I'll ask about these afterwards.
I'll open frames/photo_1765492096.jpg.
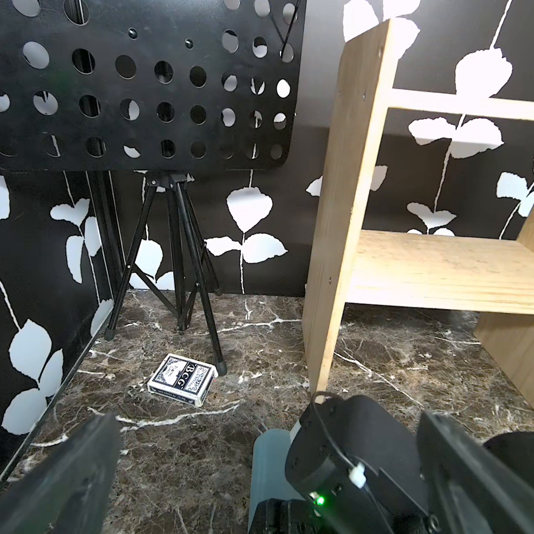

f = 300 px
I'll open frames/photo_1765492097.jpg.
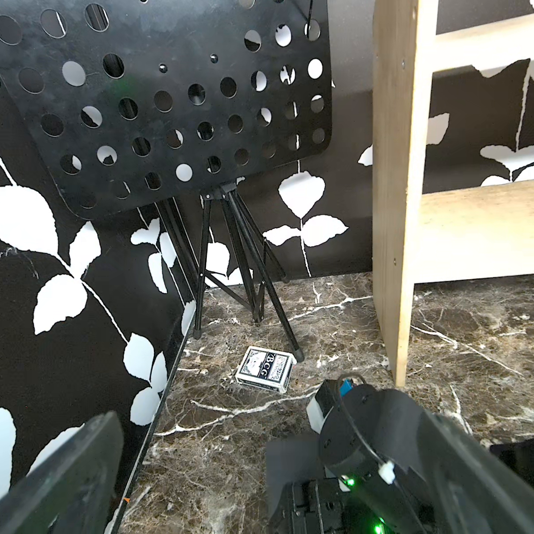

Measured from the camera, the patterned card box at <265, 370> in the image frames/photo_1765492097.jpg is 529 mm away.
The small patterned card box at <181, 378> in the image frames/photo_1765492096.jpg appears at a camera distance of 491 mm.
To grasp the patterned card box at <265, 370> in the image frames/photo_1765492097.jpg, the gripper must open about 93 mm.
